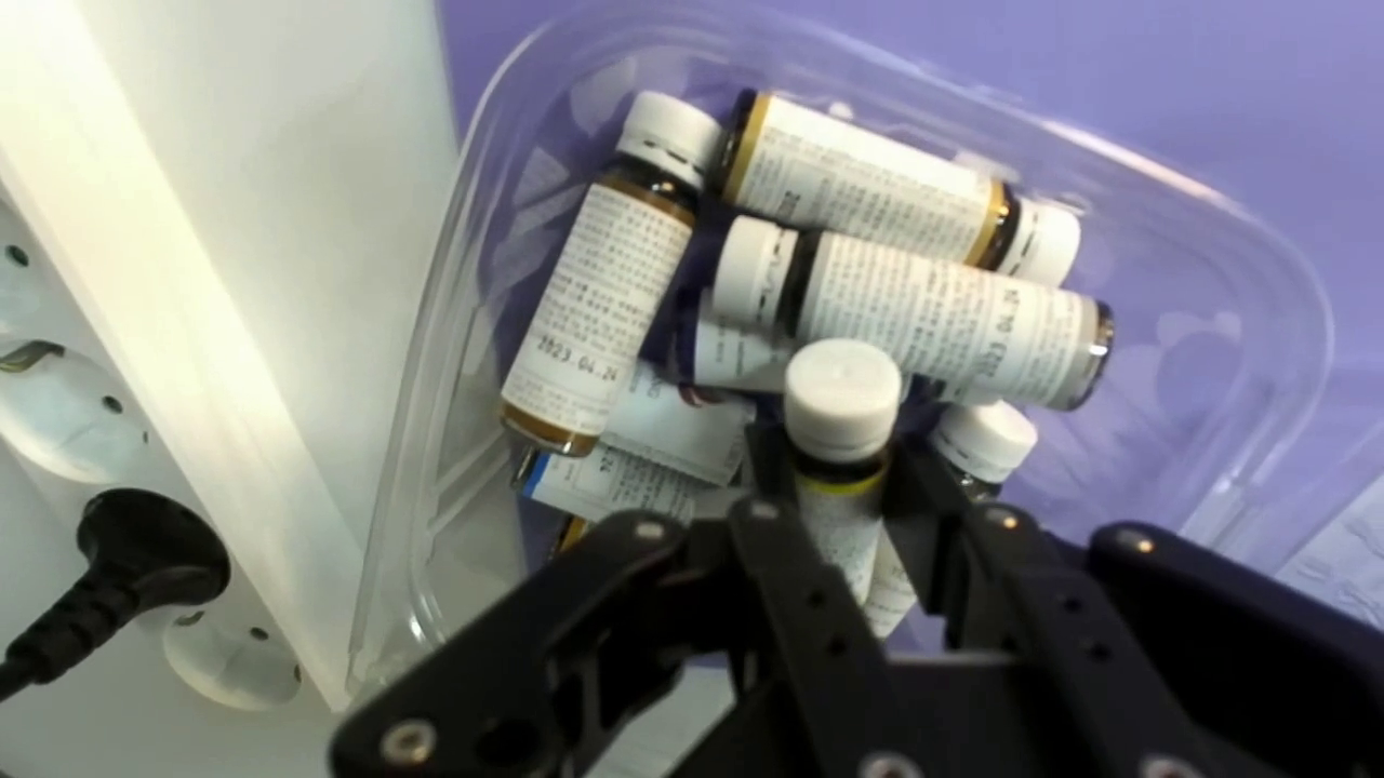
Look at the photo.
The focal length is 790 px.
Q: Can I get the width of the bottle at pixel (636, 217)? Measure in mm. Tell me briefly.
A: A gripper closing on the bottle at pixel (636, 217) needs an opening of about 23 millimetres.
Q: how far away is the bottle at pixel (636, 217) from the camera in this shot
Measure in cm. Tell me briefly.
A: The depth of the bottle at pixel (636, 217) is 16 centimetres.
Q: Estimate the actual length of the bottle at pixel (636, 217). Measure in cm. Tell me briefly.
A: Tip to tip, the bottle at pixel (636, 217) measures about 8 centimetres.
